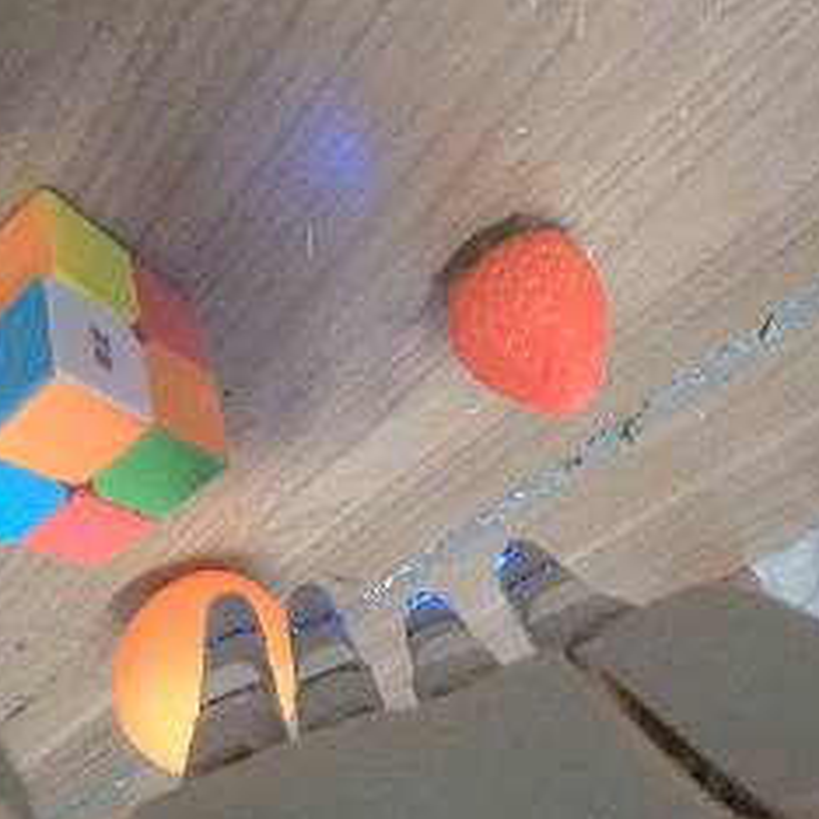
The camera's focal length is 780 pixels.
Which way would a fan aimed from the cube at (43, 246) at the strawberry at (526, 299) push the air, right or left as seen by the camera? Right.
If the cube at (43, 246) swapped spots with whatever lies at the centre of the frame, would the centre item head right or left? Left.
